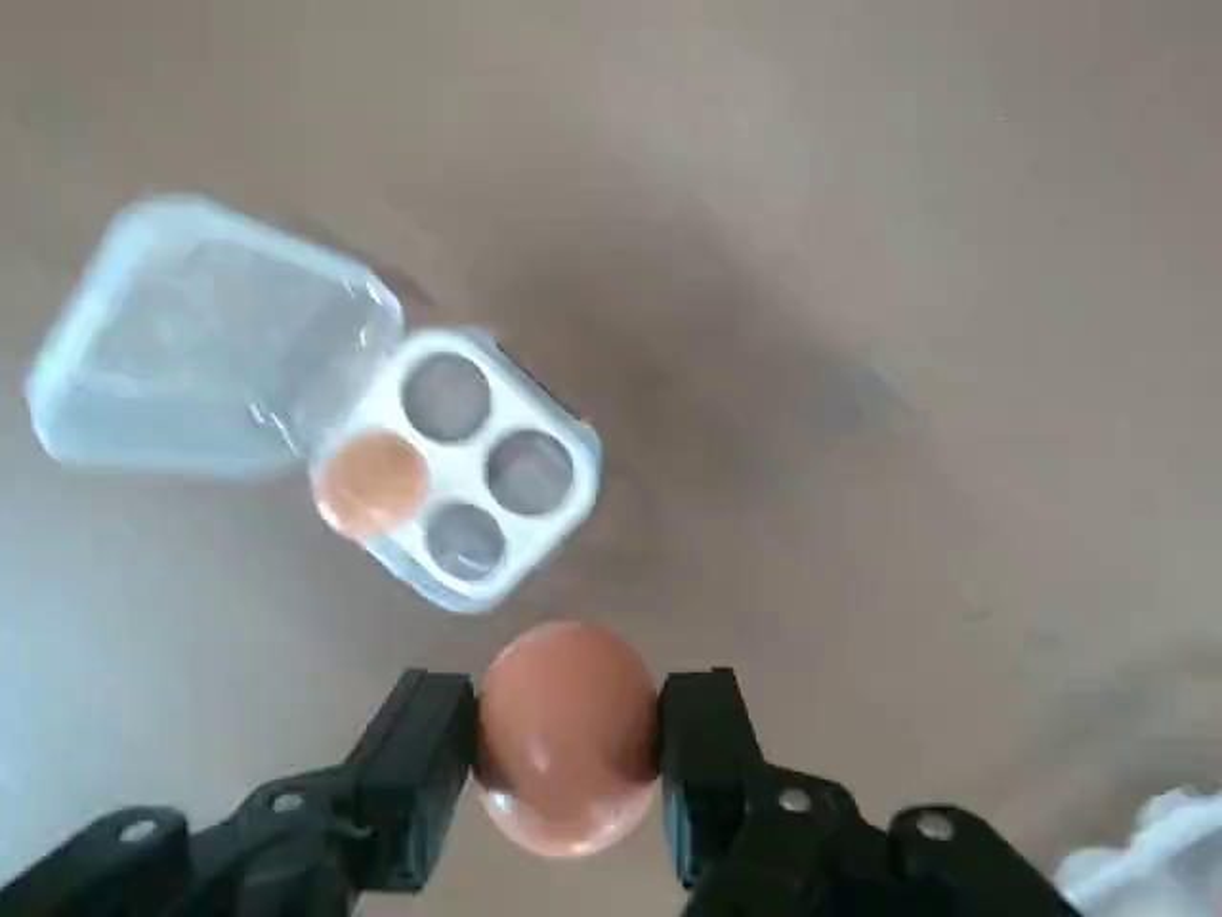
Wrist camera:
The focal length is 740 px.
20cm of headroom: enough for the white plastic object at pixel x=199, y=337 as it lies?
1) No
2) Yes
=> 2
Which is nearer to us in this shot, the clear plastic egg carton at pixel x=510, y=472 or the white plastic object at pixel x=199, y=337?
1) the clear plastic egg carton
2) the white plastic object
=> 2
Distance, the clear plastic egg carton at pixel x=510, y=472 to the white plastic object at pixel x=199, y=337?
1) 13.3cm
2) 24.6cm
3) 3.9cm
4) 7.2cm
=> 1
